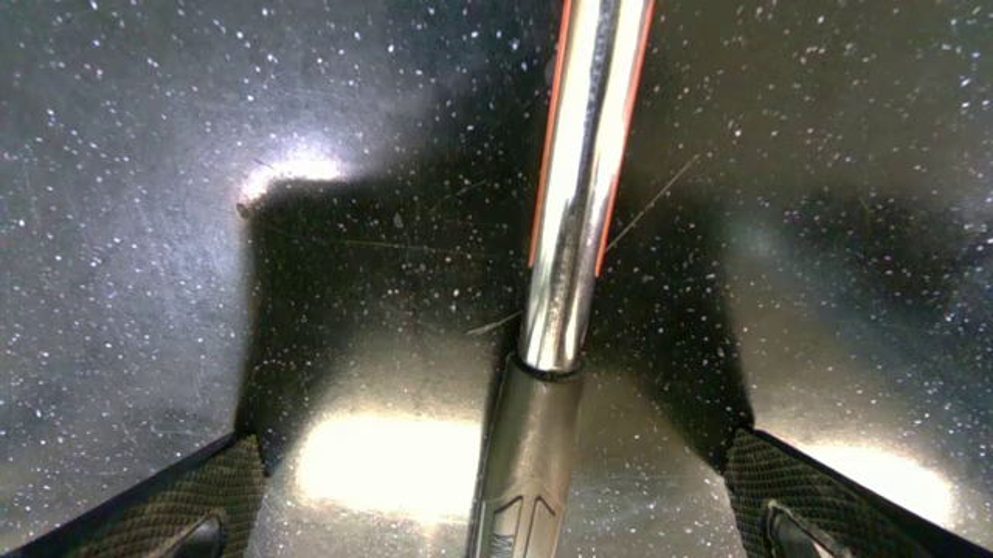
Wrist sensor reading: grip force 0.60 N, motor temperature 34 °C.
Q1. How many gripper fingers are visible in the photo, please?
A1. There are two gripper fingers visible.

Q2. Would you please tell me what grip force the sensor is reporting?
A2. The reported grip force is 0.60 N.

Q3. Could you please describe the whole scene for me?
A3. A shiny metal rod joined to a duller grey handle-like section lies on a dark, glossy surface, with orange-red edges along part of the rod. Bright lights reflect off the surface, and two dark gripper fingers show at the lower left and lower right corners.

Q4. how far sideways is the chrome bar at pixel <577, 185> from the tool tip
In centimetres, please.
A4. To be in line with the chrome bar at pixel <577, 185>, the fingertips should slide 1.2 centimetres right.

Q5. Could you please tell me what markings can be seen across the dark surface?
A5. The dark surface is covered in small pale speckles, with a few thin scratches.

